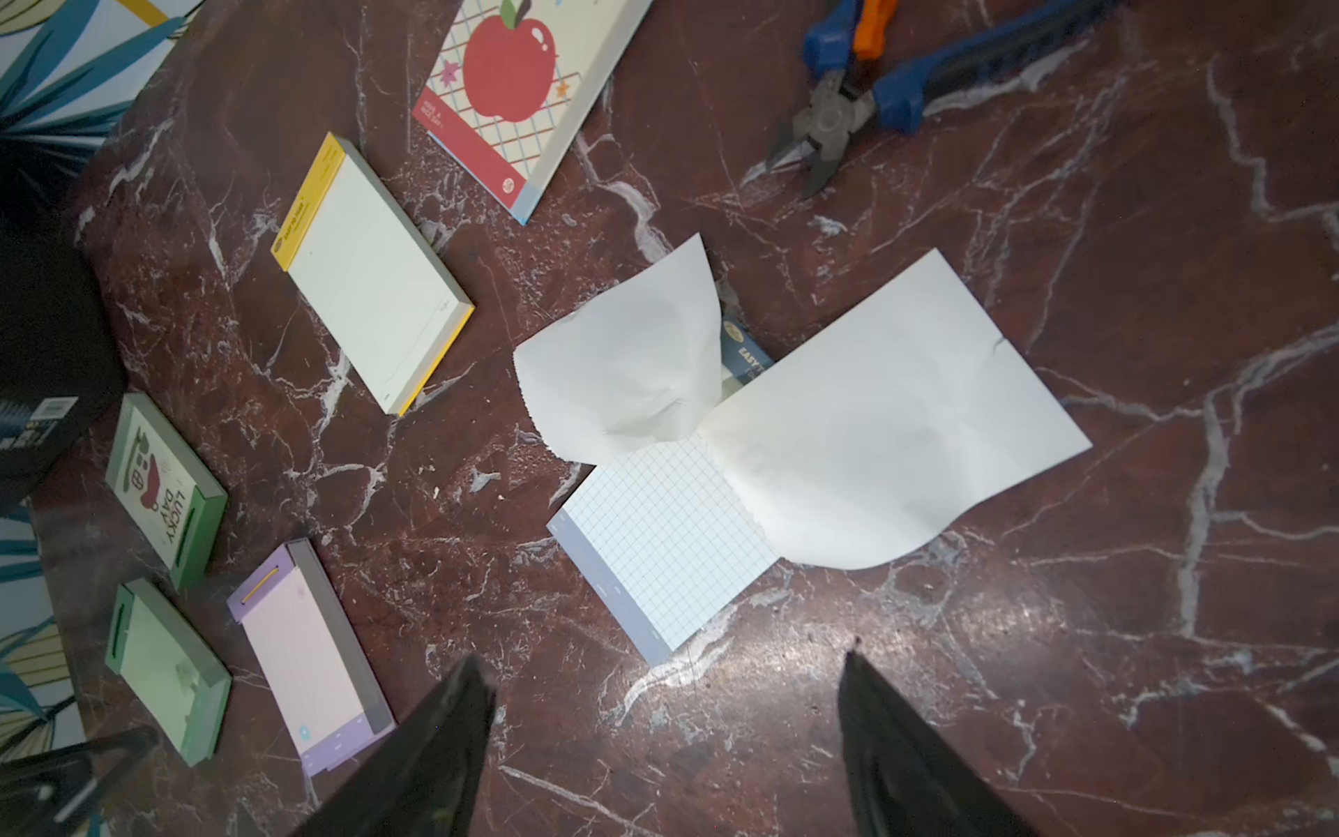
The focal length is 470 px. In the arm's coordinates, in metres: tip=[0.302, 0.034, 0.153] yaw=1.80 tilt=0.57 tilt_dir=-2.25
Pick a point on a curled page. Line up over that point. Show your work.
Curled page: at (621, 370)
Going straight down, the gripper lands at: (763, 525)
Gap right in the image: about -0.071 m
Gap up in the image: about 0.066 m
Image right, in the arm's axes = (cos(yaw), sin(yaw)) = (cos(1.80), sin(1.80)) = (-0.227, 0.974)
Image up, in the arm's axes = (-sin(yaw), cos(yaw)) = (-0.974, -0.227)
Move = gap right * image right + gap up * image up = -0.071 * (-0.227, 0.974) + 0.066 * (-0.974, -0.227) = (-0.048, -0.084) m
Goal = tip + move = (0.302, 0.034) + (-0.048, -0.084) = (0.254, -0.050) m
Distance to move = sqrt((-0.048)^2 + (-0.084)^2) = 0.097 m
Lined up to begin with (within 0.02 m)? 0.097 >= 0.02, so no
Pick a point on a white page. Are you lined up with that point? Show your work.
White page: at (904, 416)
Going straight down, the gripper lands at: (763, 525)
Gap right in the image: about 0.057 m
Gap up in the image: about 0.046 m
Image right, in the arm's axes = (cos(yaw), sin(yaw)) = (cos(1.80), sin(1.80)) = (-0.227, 0.974)
Image up, in the arm's axes = (-sin(yaw), cos(yaw)) = (-0.974, -0.227)
Move = gap right * image right + gap up * image up = 0.057 * (-0.227, 0.974) + 0.046 * (-0.974, -0.227) = (-0.058, 0.045) m
Goal = tip + move = (0.302, 0.034) + (-0.058, 0.045) = (0.244, 0.079) m
Distance to move = sqrt((-0.058)^2 + 0.045^2) = 0.073 m
Lined up (within 0.02 m)? 0.073 >= 0.02, so no
